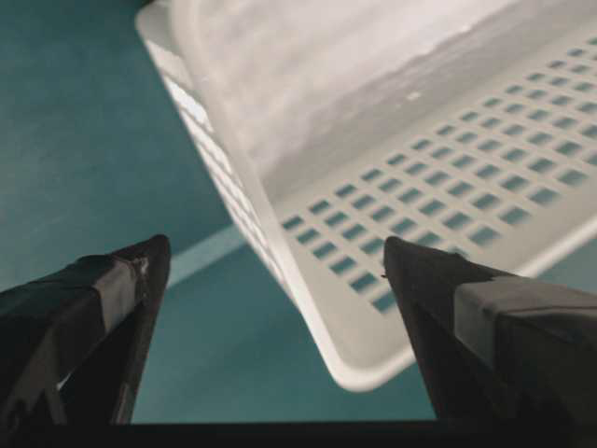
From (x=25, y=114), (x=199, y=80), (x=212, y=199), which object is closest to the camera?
(x=199, y=80)

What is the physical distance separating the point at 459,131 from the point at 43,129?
19.7cm

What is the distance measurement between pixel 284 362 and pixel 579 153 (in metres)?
0.19

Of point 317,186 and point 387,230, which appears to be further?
point 317,186

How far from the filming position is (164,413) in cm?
31.5

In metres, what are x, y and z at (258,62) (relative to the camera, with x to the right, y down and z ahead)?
(-0.013, -0.073, 0.275)

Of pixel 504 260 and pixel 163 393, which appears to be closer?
pixel 504 260

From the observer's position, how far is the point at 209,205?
0.29 meters

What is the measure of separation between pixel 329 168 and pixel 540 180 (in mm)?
105

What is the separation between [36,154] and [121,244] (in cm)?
5.5

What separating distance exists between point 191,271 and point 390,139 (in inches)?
4.89

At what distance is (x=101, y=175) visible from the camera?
264 mm

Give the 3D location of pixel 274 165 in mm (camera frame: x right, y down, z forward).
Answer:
(-6, -27, 295)

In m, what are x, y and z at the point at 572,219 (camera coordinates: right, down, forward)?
(0.105, 0.000, 0.219)

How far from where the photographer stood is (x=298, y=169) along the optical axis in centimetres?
30.1

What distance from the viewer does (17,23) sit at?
0.767 feet

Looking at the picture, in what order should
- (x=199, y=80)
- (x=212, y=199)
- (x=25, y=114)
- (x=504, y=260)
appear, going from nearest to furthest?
(x=199, y=80), (x=504, y=260), (x=25, y=114), (x=212, y=199)

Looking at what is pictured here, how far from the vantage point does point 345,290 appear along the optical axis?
23.4cm

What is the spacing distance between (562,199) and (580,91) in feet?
0.31

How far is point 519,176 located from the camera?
25.2 centimetres

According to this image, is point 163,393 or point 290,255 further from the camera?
point 163,393

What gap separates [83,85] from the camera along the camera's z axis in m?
0.25

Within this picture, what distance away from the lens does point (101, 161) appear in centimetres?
26.3
